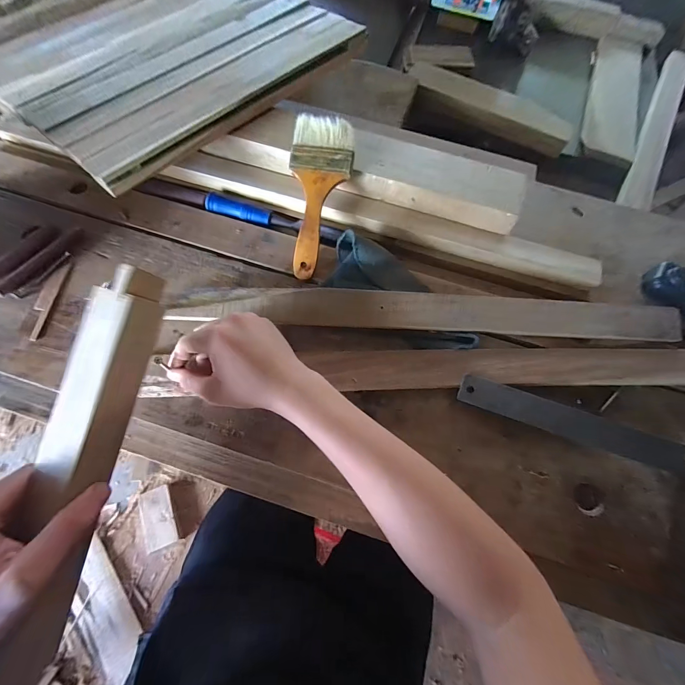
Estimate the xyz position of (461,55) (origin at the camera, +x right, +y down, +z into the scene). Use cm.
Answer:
(24.7, -59.7, 67.6)

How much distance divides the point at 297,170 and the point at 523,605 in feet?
1.470

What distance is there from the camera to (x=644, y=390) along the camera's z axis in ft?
1.177

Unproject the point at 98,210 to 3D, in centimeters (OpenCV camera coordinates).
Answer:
(-31.0, -16.8, 41.4)

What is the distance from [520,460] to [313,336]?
0.245 m

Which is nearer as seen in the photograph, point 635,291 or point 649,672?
point 635,291

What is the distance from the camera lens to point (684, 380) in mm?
368

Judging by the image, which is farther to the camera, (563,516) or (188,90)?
(188,90)

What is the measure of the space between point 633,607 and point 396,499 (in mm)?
239

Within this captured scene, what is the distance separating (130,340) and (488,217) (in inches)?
15.27

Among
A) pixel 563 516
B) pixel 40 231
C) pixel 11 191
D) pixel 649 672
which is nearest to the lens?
pixel 563 516

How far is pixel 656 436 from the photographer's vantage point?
0.321m

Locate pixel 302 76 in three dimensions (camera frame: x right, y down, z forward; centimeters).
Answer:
(-5.4, -36.2, 44.4)

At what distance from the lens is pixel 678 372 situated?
36.8 cm

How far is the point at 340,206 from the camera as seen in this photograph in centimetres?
41.1

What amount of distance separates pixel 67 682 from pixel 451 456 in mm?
1255

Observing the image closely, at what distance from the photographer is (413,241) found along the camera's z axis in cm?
41.6

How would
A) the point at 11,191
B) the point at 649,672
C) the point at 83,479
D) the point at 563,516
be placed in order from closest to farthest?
the point at 83,479 < the point at 563,516 < the point at 11,191 < the point at 649,672

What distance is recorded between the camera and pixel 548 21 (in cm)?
76.9

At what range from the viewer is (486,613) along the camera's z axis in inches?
8.80

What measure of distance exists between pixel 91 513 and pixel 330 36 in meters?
0.600

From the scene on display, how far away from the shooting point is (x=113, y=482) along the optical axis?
1.053 metres

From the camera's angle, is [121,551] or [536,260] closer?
[536,260]
